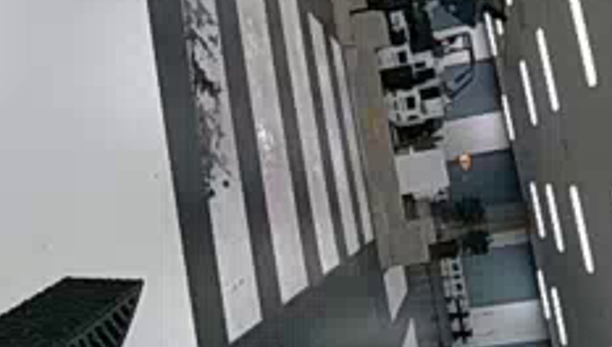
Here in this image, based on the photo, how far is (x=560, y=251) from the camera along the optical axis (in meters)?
10.16

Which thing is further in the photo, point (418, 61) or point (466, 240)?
point (466, 240)

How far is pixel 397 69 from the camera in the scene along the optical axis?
9173 mm

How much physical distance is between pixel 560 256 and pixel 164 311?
10.93m

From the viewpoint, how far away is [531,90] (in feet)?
32.12

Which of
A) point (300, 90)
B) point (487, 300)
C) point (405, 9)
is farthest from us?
point (487, 300)

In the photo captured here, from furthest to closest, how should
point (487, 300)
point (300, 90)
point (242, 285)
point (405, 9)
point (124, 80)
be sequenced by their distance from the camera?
1. point (487, 300)
2. point (405, 9)
3. point (300, 90)
4. point (242, 285)
5. point (124, 80)

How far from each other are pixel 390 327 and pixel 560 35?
4.22 meters

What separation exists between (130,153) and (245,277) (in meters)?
2.24

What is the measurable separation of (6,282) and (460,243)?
14.93m

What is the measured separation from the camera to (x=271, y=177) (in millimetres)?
3359

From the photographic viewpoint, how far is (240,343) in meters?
2.61

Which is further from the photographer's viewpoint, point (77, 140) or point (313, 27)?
point (313, 27)

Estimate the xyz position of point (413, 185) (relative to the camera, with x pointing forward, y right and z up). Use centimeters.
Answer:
(883.5, 168.6, -17.7)

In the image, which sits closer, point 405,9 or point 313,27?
point 313,27

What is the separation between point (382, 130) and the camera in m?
7.74

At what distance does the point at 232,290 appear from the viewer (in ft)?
8.56

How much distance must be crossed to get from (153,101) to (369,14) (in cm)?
641.8

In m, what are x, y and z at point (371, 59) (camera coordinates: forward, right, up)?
(7.914, 0.934, 1.615)

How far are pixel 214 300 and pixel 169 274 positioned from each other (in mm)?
1863

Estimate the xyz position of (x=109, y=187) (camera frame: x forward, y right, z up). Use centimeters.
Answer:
(54.0, -18.0, -1.2)

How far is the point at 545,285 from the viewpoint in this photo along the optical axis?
1317.3 cm

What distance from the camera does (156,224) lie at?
1.993ft
